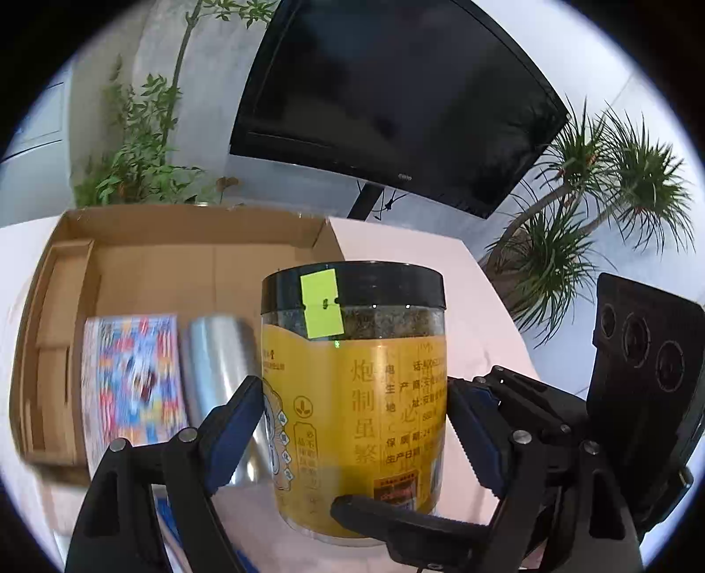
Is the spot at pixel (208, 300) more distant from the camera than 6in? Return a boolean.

true

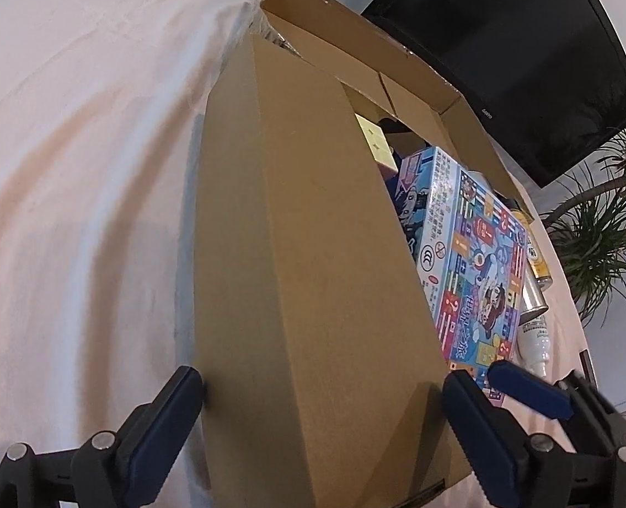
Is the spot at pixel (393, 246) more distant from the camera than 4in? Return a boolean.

true

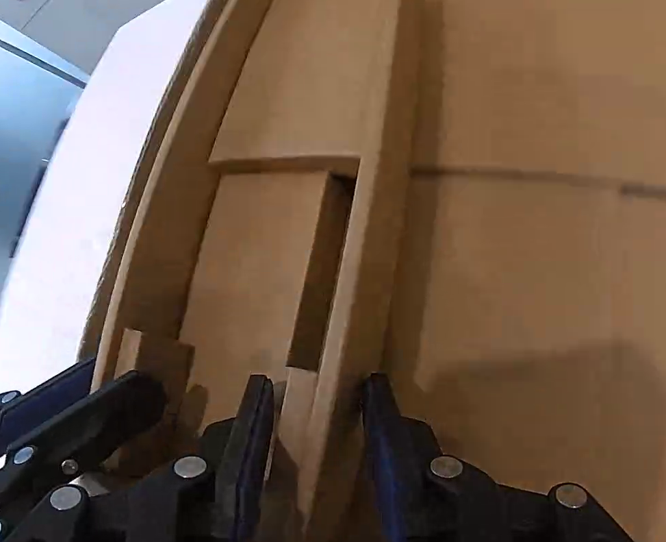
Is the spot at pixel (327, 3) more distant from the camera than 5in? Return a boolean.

true

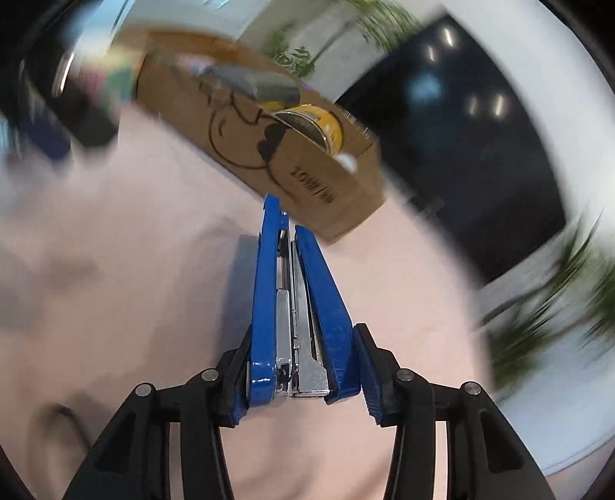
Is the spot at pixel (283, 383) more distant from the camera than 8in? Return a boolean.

false

